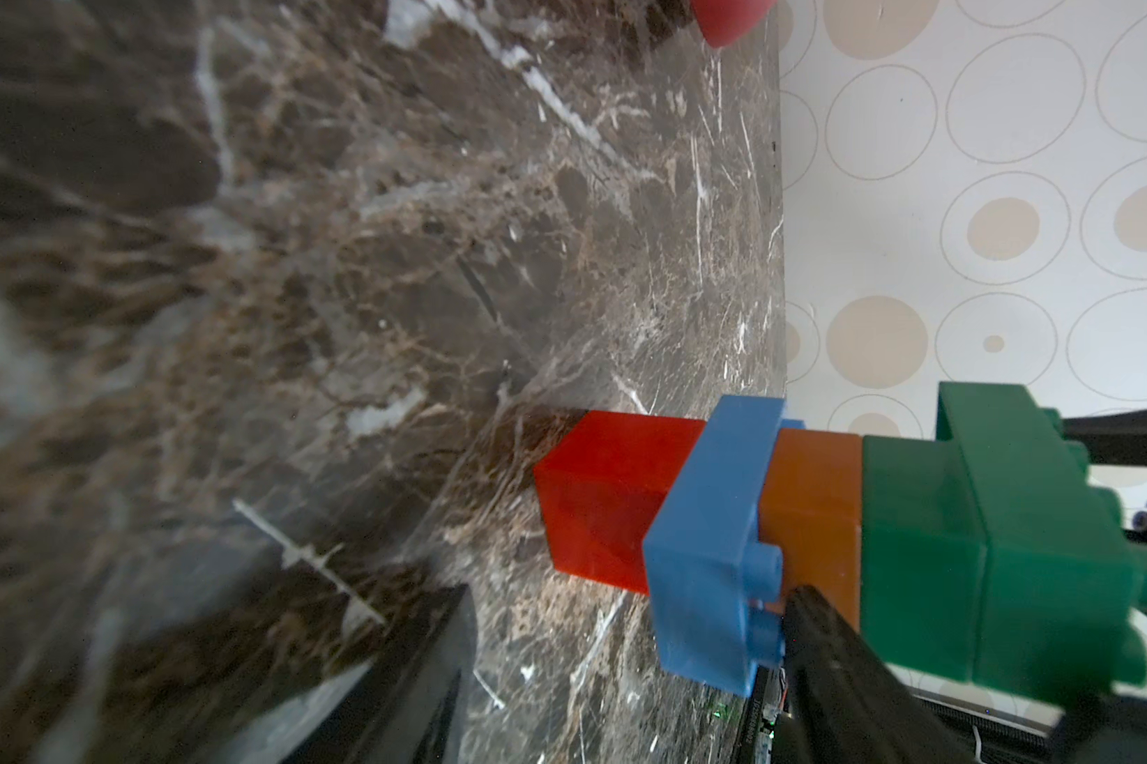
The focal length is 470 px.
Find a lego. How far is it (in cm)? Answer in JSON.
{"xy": [716, 574], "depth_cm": 8.5}
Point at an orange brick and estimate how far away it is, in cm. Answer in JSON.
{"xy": [814, 480], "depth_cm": 10.1}
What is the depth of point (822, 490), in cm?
9.8
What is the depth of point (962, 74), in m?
0.460
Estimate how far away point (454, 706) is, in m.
0.086
